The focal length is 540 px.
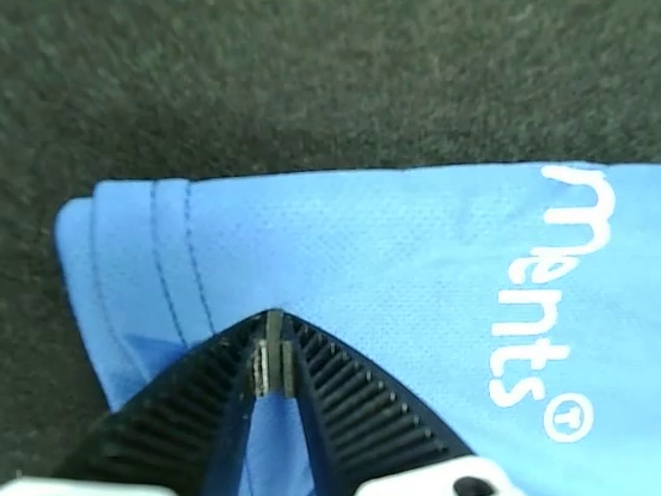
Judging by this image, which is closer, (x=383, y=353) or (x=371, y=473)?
(x=371, y=473)

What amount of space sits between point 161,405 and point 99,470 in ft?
0.052

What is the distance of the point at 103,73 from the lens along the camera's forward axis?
0.124 m

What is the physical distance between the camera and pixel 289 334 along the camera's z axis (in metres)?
0.120

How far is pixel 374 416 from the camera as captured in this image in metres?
0.095

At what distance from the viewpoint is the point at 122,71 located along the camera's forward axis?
0.124m

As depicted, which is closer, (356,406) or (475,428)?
(356,406)

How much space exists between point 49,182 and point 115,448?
2.94 inches

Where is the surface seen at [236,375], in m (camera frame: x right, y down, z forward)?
(-0.019, 0.025, 0.106)

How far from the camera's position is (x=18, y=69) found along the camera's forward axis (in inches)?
4.91

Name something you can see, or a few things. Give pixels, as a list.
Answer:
- blue shirt [349, 267]

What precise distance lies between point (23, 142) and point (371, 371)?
97mm

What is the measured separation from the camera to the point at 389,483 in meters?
0.079

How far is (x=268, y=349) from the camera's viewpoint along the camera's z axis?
12.0 cm

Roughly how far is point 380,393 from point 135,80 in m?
0.088

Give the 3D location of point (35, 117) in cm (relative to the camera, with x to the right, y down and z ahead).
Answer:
(-6.9, -3.0, 12.8)

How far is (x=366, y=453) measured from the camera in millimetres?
88
